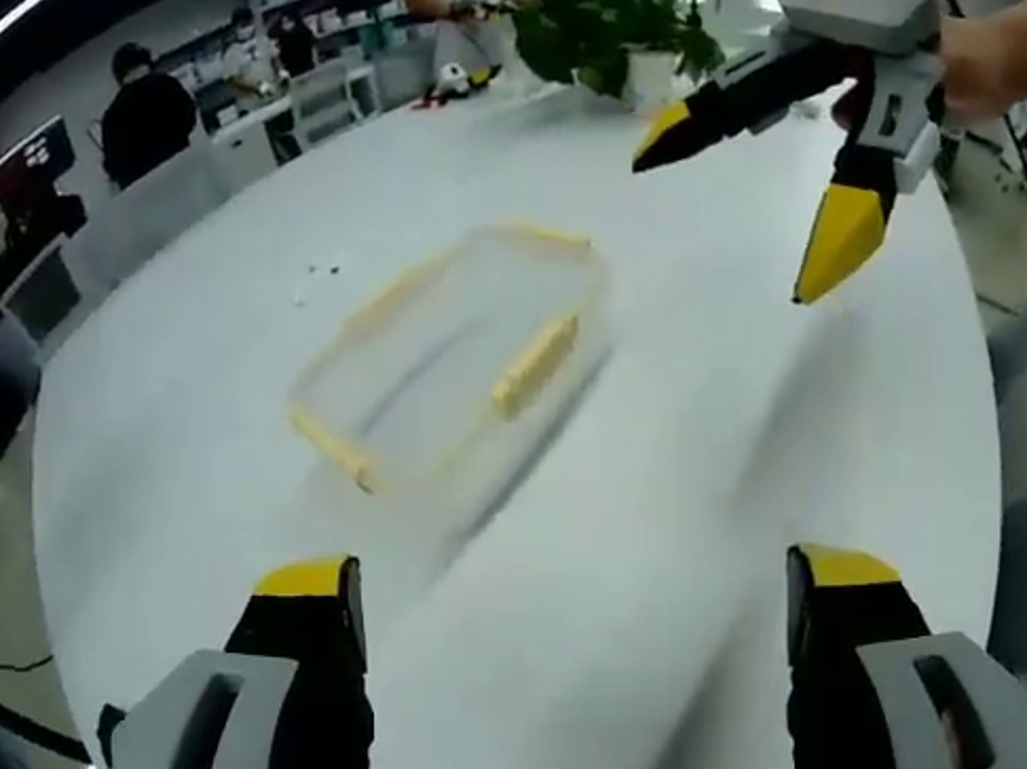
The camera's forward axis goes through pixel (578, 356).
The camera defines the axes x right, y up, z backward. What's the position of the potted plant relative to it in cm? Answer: (6.7, 49.3, -57.3)
